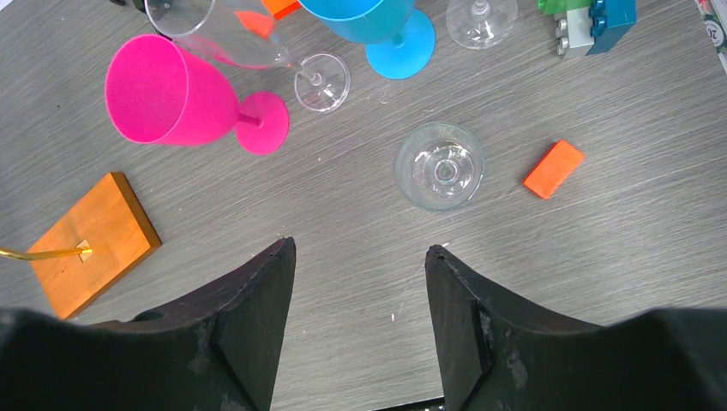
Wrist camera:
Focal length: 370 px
Viewing the camera frame through a mirror by mistake, on which side of the gripper would the pink cup at (172, 102) seem to be, left or right? Answer: right
A crop window starts centred on the image; to bring it closer to the pink cup at (172, 102), should it slide left or right? Answer: left
